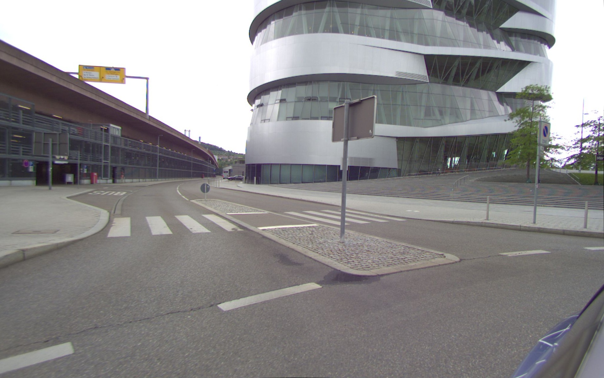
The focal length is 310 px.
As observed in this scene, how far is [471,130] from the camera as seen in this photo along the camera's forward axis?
2475 inches

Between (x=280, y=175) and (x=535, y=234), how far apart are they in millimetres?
50126

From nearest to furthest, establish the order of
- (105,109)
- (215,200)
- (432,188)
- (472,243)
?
(472,243) → (215,200) → (432,188) → (105,109)

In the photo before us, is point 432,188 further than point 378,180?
No

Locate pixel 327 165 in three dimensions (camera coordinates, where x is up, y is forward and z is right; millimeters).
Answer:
(3427, 56043, 5352)

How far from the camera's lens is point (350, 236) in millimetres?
8309

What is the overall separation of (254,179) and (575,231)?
5443cm

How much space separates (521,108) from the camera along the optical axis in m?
42.4

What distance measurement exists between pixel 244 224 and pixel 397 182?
3829 centimetres

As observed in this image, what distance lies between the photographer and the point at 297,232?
28.9ft

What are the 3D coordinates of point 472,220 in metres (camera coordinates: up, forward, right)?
(-1.28, 11.75, 6.58)

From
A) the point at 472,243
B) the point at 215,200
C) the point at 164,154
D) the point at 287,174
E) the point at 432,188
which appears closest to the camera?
the point at 472,243

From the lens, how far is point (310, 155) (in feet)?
184

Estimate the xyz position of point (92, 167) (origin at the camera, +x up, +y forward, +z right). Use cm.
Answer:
(230, 4162, -2737)

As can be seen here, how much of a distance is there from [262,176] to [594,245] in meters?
55.1

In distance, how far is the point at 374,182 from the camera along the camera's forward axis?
46680 millimetres

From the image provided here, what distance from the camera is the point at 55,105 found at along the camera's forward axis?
3861cm

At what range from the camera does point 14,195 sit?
57.1ft

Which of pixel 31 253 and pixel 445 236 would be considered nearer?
pixel 31 253

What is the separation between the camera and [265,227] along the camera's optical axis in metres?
9.50

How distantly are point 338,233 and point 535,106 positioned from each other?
150 ft

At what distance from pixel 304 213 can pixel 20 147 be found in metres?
28.3

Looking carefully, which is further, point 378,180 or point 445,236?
point 378,180
